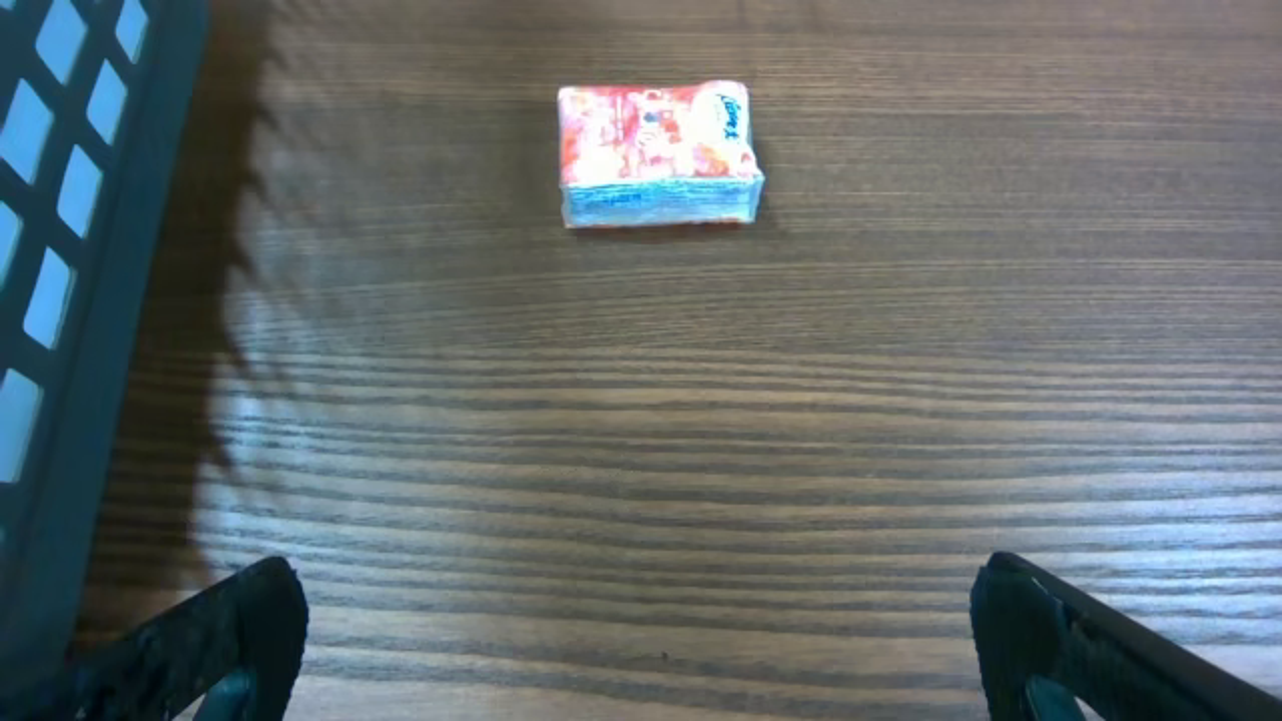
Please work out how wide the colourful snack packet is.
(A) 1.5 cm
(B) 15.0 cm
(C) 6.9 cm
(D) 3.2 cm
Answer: (C) 6.9 cm
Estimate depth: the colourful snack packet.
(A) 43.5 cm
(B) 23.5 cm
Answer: (B) 23.5 cm
